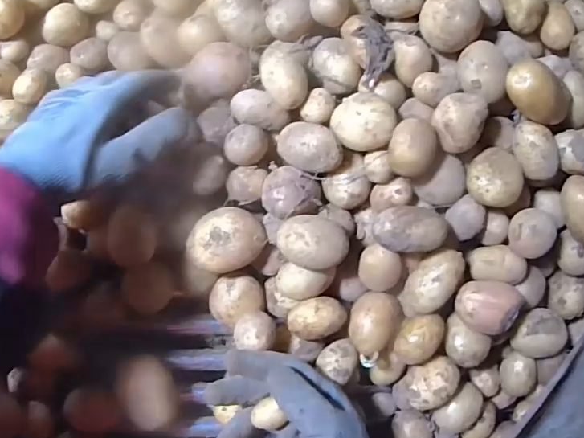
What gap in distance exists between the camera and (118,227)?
37.3 cm

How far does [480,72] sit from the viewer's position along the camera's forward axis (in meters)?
0.345

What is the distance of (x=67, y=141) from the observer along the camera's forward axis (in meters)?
0.292

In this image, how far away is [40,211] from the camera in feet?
0.876

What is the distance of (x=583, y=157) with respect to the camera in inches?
13.33

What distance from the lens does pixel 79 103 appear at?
30.9cm

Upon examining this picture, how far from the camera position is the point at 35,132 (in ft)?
0.969

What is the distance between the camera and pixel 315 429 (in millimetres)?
320
